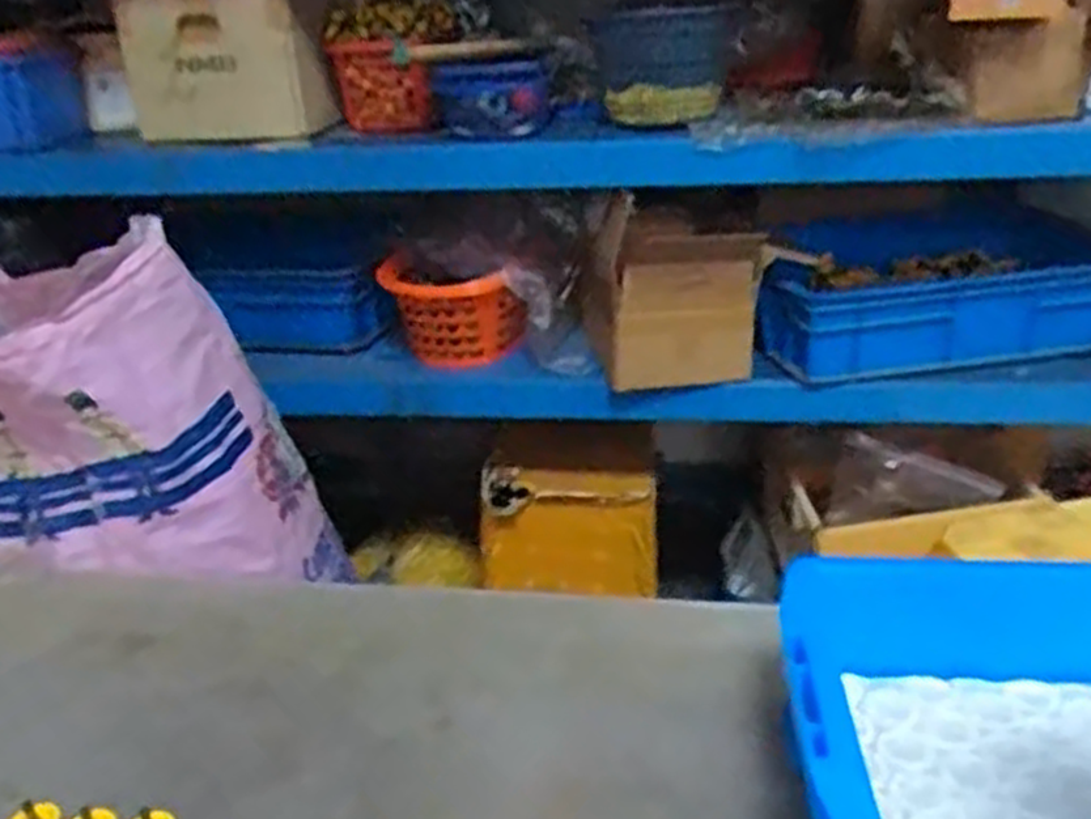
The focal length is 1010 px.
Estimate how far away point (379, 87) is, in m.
1.298
